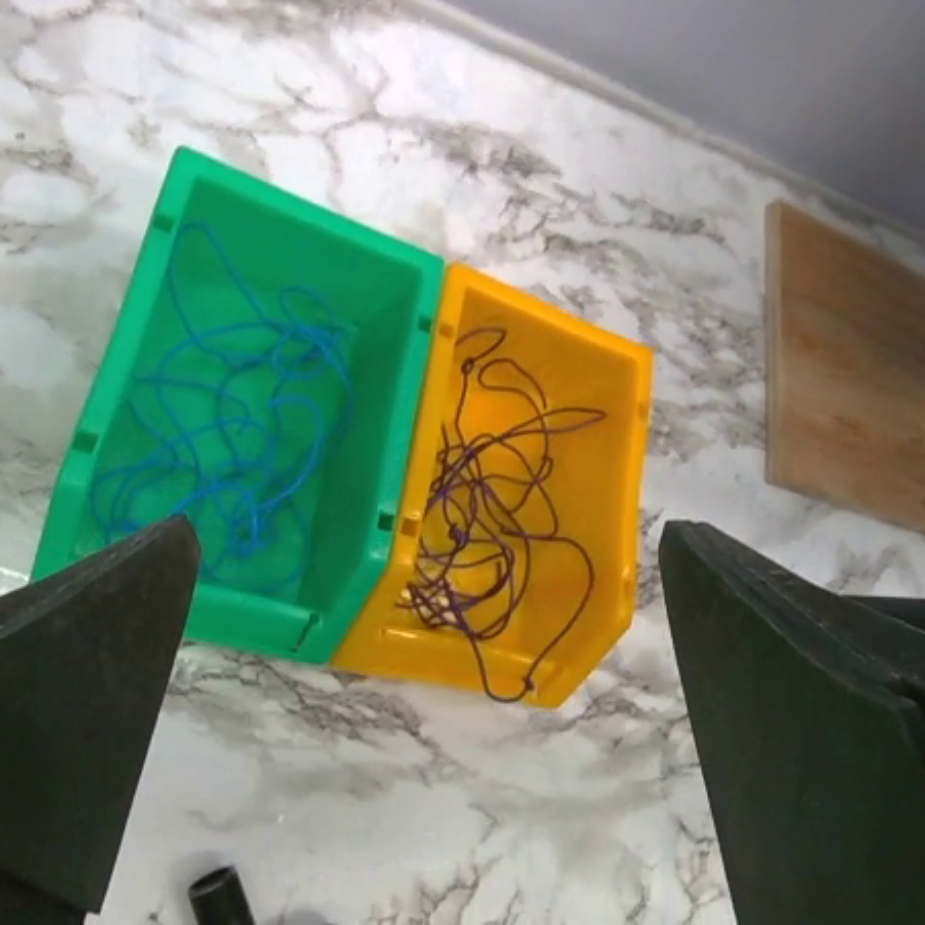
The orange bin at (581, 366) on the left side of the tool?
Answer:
No.
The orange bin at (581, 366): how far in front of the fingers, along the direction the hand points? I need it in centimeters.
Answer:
Around 21.3 centimeters.
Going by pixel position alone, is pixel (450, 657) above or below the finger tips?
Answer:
Below.
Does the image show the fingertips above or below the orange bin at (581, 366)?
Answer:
Below.
